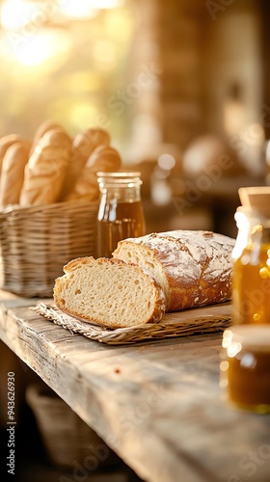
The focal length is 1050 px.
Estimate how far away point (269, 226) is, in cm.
143.0
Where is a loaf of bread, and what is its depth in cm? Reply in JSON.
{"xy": [183, 265], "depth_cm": 177.8}
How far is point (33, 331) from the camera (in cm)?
170.7
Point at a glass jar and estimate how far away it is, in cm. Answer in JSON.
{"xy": [119, 210], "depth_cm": 195.9}
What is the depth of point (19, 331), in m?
1.771
